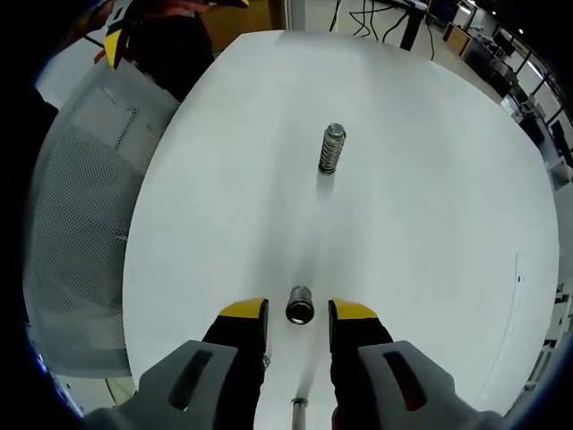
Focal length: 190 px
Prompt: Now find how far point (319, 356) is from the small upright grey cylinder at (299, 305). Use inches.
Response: 3.4 inches.

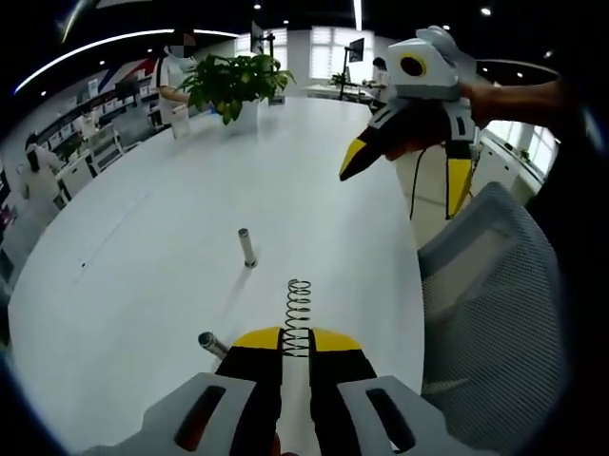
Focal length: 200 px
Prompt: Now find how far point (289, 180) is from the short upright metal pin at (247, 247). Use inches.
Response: 8.5 inches.

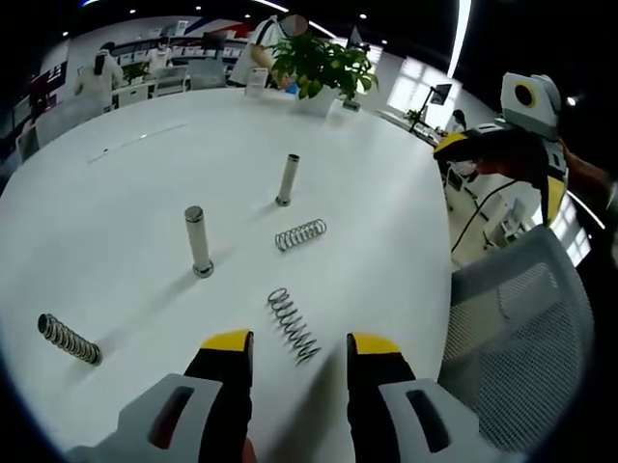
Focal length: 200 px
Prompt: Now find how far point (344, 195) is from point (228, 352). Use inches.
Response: 9.6 inches.

